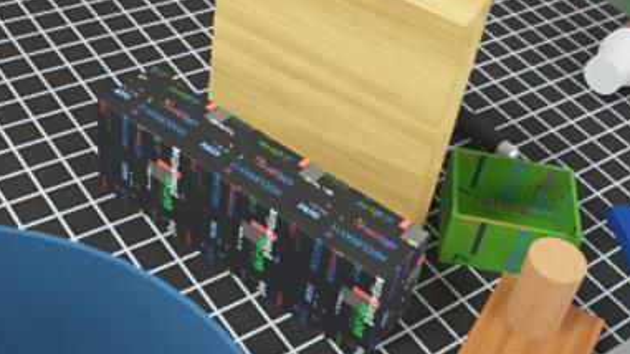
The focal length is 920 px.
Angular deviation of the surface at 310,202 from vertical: 90°
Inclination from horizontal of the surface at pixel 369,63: 90°
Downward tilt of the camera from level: 43°
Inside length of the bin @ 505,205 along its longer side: 72 mm
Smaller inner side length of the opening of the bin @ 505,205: 56 mm
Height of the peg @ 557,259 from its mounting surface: 48 mm
